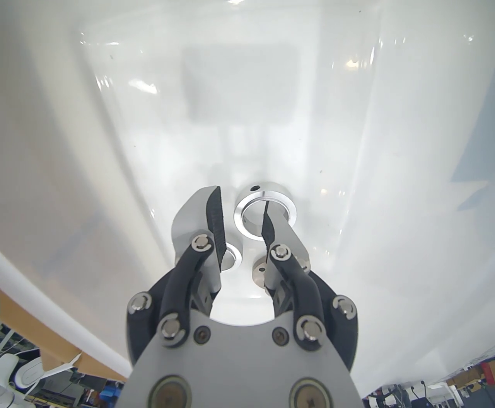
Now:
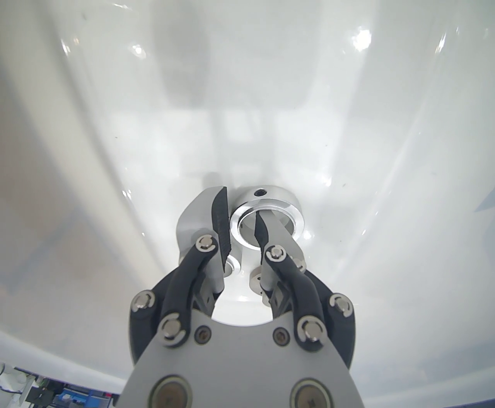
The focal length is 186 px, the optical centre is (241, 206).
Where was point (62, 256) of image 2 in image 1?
[87, 253]
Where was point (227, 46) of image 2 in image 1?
[218, 74]
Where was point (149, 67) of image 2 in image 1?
[161, 92]
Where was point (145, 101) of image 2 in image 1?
[159, 118]
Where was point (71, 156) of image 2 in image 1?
[97, 166]
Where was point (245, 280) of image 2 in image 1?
[249, 274]
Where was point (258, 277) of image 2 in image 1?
[260, 268]
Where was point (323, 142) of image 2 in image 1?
[298, 138]
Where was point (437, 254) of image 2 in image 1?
[420, 231]
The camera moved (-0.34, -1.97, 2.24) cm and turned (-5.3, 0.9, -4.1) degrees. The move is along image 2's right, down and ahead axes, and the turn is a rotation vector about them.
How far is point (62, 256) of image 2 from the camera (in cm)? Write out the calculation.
Same point in image 1: (87, 253)
Lens distortion: too large to triangulate
Depth: about 12.5 cm
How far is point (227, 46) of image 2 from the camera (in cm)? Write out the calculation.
Same point in image 1: (218, 74)
Lens distortion: too large to triangulate
Depth: about 7.2 cm
